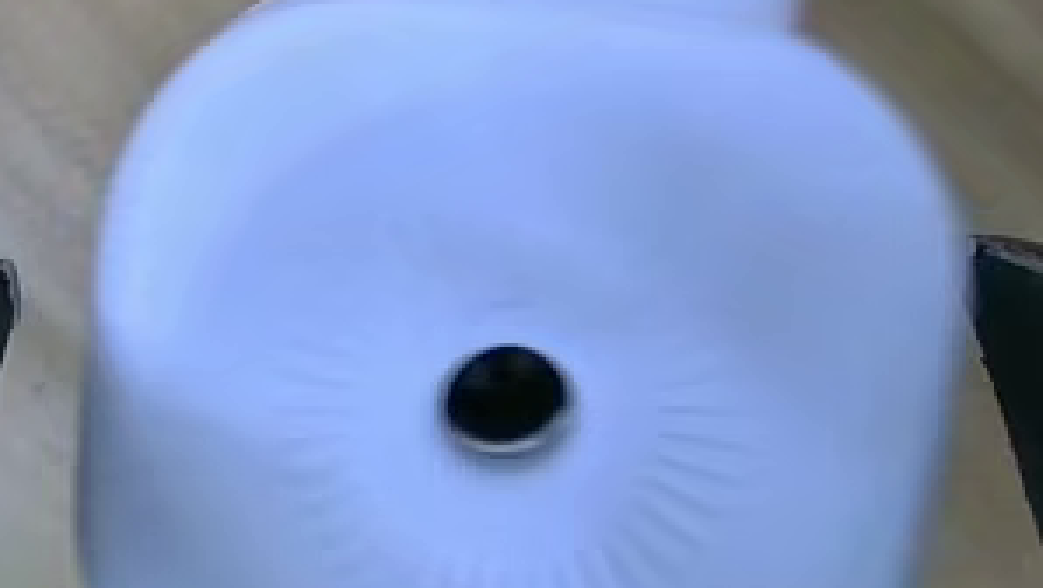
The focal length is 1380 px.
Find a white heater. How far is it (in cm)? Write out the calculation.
Position in the image: (519, 407)
Edges: (159, 95), (961, 224)
Size in the image = sqrt((961 - 159)^2 + (224 - 95)^2) = 812 px
True size ≈ 5.3 cm
Distance from the camera = focal length * true size / size in the image = 1380 * 5.3 / 812 = 9.0 cm
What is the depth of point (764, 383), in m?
0.089
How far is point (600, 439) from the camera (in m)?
0.090
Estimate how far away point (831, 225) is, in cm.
8.7
